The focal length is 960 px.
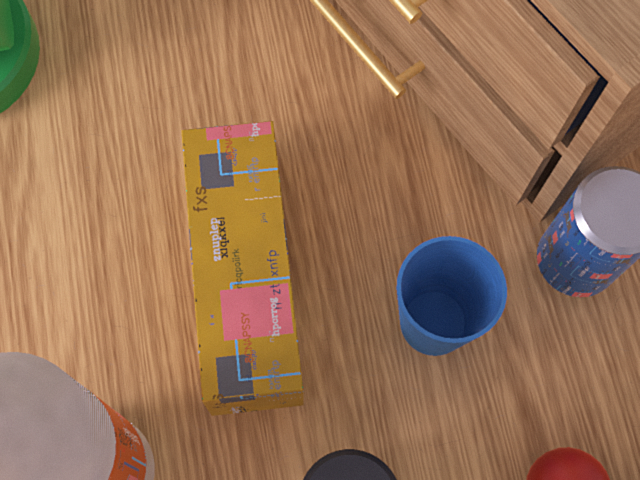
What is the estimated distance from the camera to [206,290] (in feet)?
2.288

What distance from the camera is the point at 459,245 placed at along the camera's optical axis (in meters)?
0.686

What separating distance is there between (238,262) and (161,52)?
0.238 meters

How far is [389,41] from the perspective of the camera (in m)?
0.794

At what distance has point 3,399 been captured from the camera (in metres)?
0.461

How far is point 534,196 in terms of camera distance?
78.6 centimetres

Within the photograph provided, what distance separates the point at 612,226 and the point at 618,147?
9.9 cm

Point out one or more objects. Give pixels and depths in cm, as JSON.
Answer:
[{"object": "box", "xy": [241, 270], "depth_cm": 70.3}, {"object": "cup", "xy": [449, 294], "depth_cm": 76.5}]

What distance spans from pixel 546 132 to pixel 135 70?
36.7cm

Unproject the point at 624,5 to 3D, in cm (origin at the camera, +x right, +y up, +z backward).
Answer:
(18.5, 14.3, -58.4)

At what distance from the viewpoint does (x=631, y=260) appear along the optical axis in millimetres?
680

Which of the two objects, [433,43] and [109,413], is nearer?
[109,413]

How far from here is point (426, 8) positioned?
70.0cm

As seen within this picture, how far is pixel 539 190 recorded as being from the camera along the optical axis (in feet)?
2.583

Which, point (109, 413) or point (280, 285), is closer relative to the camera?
point (109, 413)

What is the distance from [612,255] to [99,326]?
394mm

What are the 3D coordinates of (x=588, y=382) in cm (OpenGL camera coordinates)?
(21.0, -11.2, -75.2)

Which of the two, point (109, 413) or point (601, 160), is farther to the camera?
point (601, 160)
